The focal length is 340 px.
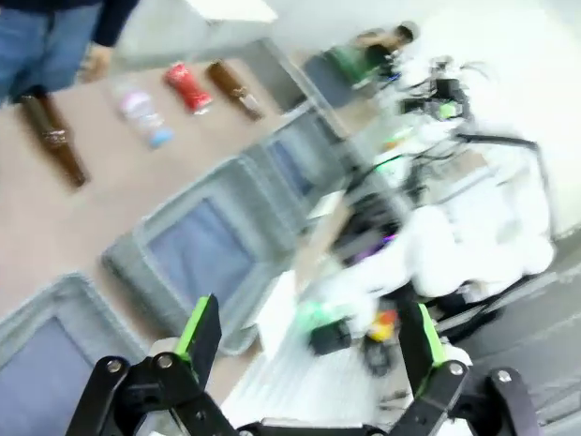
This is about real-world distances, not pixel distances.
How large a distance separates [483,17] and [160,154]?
3.063 m

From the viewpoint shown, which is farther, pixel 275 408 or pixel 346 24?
pixel 346 24

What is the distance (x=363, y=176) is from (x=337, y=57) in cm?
71.0

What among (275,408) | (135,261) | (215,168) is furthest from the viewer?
(275,408)

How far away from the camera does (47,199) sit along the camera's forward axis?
40.5 centimetres

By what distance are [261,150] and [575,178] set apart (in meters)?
3.296

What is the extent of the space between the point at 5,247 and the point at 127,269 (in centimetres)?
18.1

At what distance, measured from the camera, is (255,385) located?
67.6 cm

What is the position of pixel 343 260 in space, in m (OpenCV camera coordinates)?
(0.357, 0.284, 2.260)

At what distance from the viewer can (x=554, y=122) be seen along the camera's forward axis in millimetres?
2334

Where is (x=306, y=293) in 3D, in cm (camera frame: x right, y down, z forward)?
(4.7, 21.2, 94.7)

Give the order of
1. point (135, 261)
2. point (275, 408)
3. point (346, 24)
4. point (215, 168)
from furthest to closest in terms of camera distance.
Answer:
point (346, 24) > point (275, 408) > point (215, 168) > point (135, 261)

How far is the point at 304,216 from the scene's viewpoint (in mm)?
704

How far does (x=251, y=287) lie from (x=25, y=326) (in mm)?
391

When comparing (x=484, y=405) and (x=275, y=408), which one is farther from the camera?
(x=275, y=408)

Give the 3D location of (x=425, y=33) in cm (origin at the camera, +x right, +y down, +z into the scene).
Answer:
(123.7, -169.4, 262.0)

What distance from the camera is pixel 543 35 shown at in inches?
80.53

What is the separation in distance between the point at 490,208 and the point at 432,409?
203.8cm

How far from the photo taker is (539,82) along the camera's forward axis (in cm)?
226.5

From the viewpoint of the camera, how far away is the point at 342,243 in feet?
7.359

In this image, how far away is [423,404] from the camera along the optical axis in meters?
0.078

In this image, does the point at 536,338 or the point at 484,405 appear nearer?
the point at 484,405

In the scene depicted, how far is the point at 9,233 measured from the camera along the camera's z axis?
343 mm
